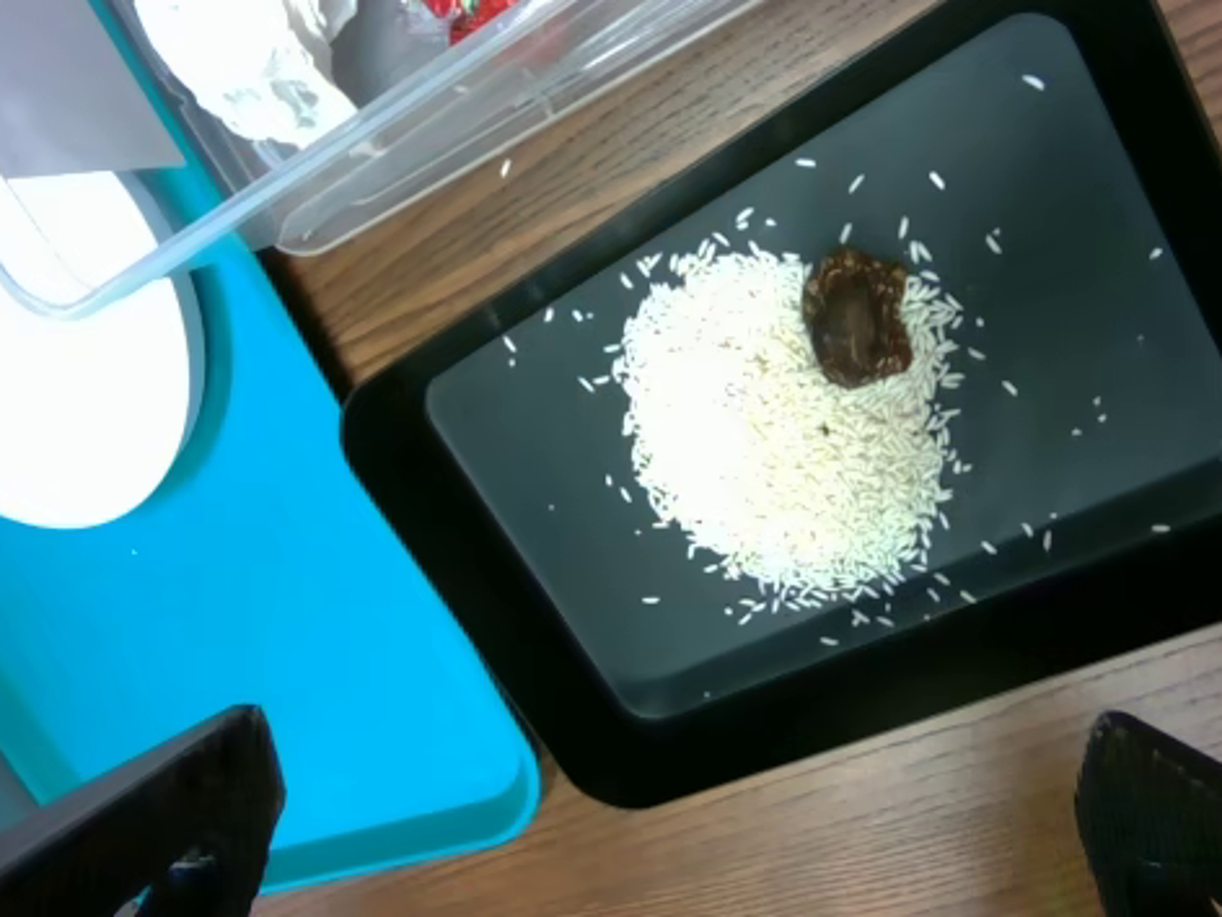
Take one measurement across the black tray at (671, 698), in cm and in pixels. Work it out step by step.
Real size ≈ 19.4 cm
Edges: (717, 153), (957, 704)
Size in pixels = √((957 − 717)² + (704 − 153)²) = 601 px
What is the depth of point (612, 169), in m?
0.276
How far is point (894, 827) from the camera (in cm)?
34.1
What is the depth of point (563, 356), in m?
0.300
